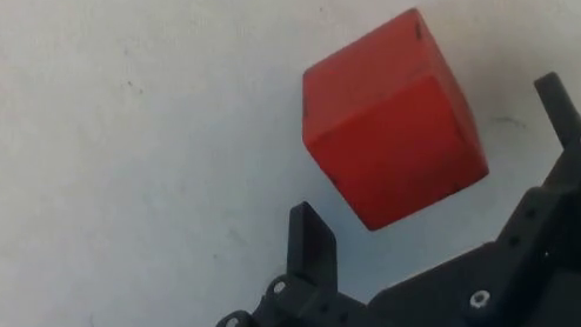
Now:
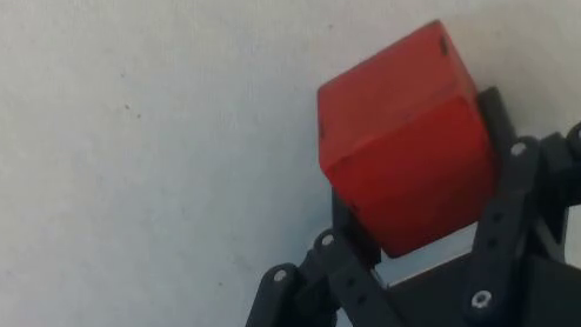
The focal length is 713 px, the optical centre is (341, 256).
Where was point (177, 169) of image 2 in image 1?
[175, 146]
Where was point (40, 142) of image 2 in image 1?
[47, 117]
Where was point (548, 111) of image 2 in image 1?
[526, 95]
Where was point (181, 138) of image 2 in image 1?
[180, 115]
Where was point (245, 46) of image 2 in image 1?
[241, 27]
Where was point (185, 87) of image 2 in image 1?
[184, 66]
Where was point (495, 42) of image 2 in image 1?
[476, 28]
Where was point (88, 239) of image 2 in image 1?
[90, 212]
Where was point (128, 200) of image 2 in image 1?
[129, 175]
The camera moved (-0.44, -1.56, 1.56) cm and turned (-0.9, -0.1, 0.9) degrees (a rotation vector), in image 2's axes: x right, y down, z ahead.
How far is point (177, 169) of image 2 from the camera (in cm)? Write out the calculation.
Same point in image 1: (175, 146)
Lens distortion: small
Corrected for the turn = (175, 146) rotated by (0.9, 0.1, -0.9) degrees = (174, 137)
Disparity in y = 137 - 169 = -32 px
Pixels from centre = 137 - 256 = -119 px
Depth = (focal length * move down - pixels from centre * move ahead) / disparity = (713 * (-1.56) - (-119) * 1.56) / (-32) = (-1112.28 - (-185.64)) / (-32) = -926.64 / (-32) = 29.0 cm
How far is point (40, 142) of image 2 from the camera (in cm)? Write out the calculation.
Same point in image 1: (47, 117)
Lens distortion: small
Corrected for the turn = (47, 117) rotated by (0.9, 0.1, -0.9) degrees = (45, 110)
Disparity in y = 110 - 142 = -32 px
Pixels from centre = 110 - 256 = -146 px
Depth = (focal length * move down - pixels from centre * move ahead) / disparity = (713 * (-1.56) - (-146) * 1.56) / (-32) = (-1112.28 - (-227.76)) / (-32) = -884.52 / (-32) = 27.6 cm
